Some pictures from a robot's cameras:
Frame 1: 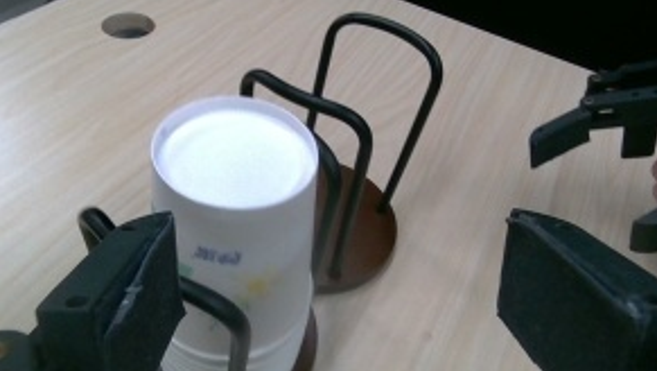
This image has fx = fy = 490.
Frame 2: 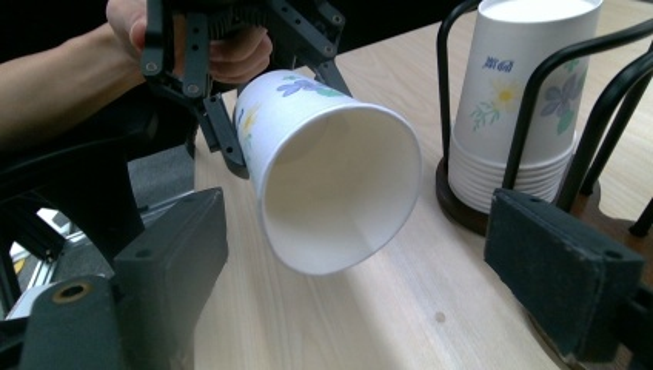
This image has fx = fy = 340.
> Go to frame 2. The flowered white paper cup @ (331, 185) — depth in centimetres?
About 17.3 centimetres from the camera.
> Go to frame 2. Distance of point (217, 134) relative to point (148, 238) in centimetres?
I'd say 9.4 centimetres.
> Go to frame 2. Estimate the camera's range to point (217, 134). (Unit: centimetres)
The camera is 15.6 centimetres from point (217, 134).
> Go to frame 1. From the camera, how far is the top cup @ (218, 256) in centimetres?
15.0 centimetres, roughly.
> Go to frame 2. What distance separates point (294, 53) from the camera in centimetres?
19.3 centimetres, roughly.
